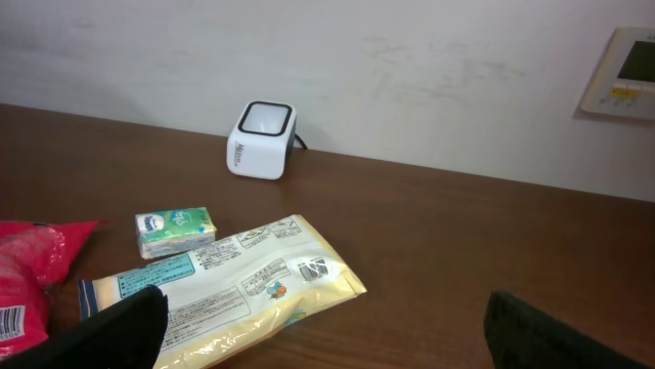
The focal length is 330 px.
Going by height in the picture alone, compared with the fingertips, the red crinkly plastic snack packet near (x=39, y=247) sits higher.
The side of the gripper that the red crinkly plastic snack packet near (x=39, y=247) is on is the left.
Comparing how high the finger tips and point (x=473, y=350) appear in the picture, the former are higher.
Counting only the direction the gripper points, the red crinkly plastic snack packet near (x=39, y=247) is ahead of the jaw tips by 15.4 cm.
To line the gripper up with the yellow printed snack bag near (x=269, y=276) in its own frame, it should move 4.9 cm left and 12.3 cm down.
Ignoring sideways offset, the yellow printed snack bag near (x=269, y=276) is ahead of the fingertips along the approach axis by 15.8 cm.
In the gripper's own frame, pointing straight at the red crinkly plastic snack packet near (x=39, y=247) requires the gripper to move down.
